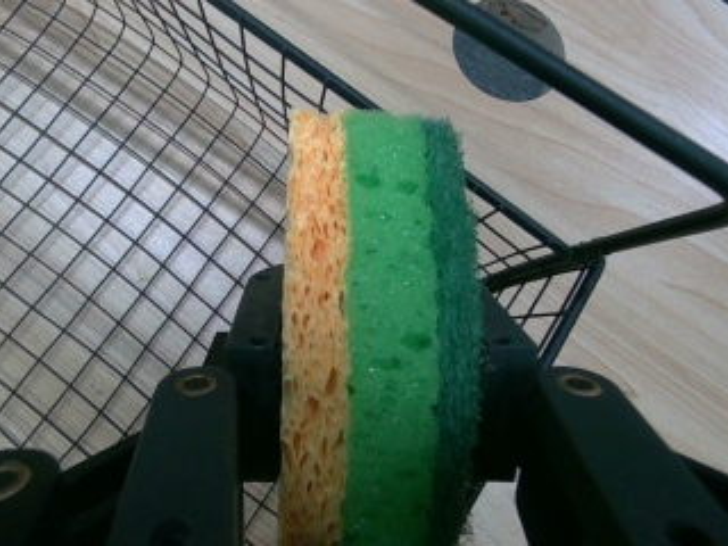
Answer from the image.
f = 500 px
Depth to the point at (638, 315), please.
[A] 20.4 cm [B] 13.9 cm [C] 9.5 cm [D] 30.0 cm
[A] 20.4 cm
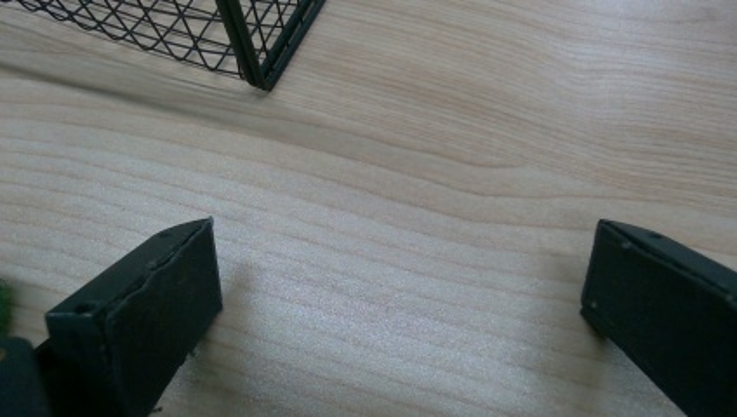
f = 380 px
Depth to the point at (141, 231), please.
[A] 7.2 cm [B] 10.6 cm [C] 15.7 cm
[B] 10.6 cm
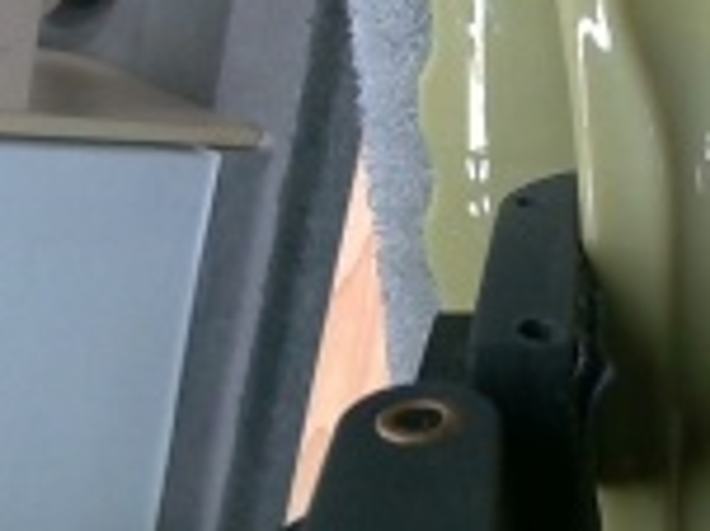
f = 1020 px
Depth to the point at (44, 190), please.
[A] 89.2 cm [B] 137.3 cm [C] 58.0 cm [D] 211.2 cm
[B] 137.3 cm
